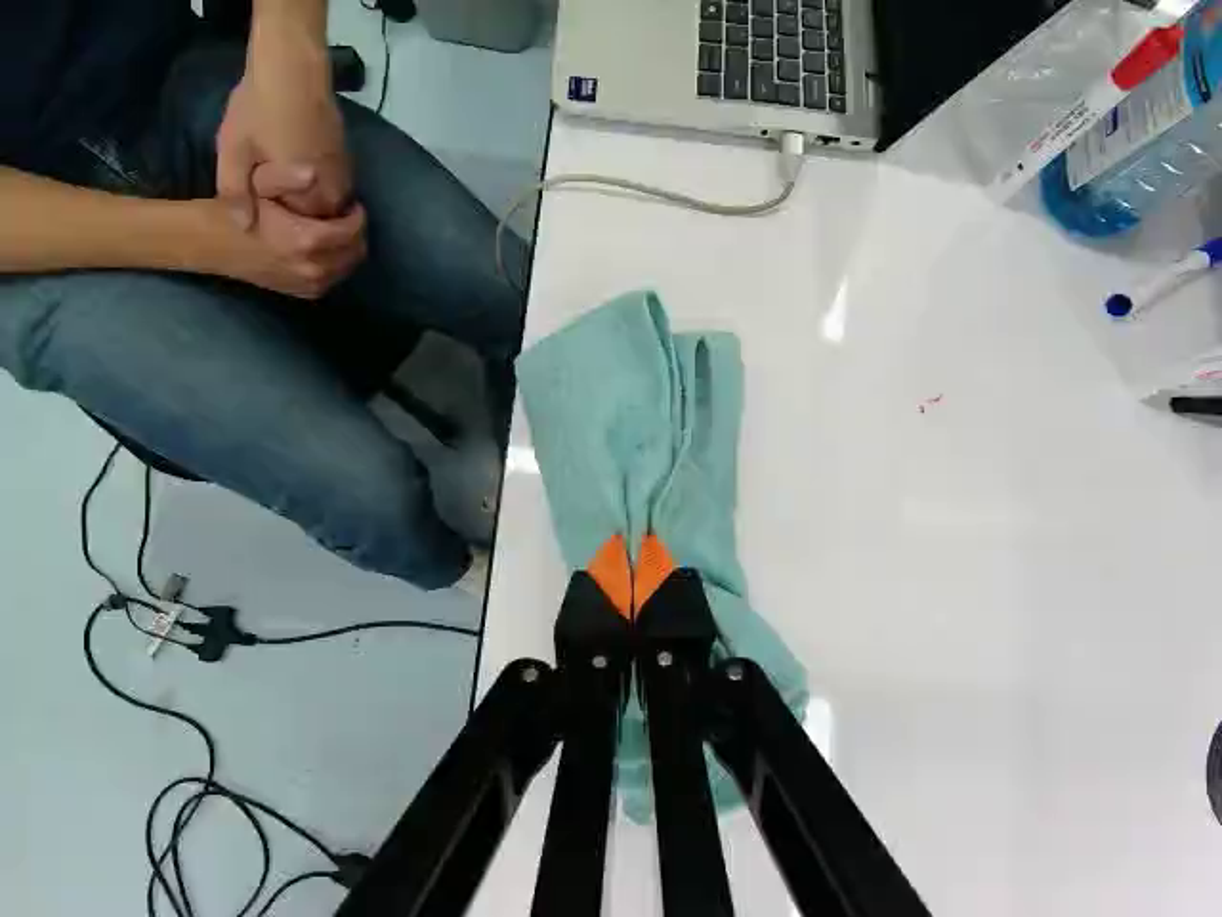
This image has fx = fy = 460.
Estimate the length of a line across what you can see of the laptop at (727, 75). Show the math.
Real span ≈ 25.4 cm
Endpoints: (554, 75), (974, 75)
Span in the image = 974 - 554 = 420 px
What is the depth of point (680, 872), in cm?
8.2
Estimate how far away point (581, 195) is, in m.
0.298
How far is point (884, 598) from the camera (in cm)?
27.3
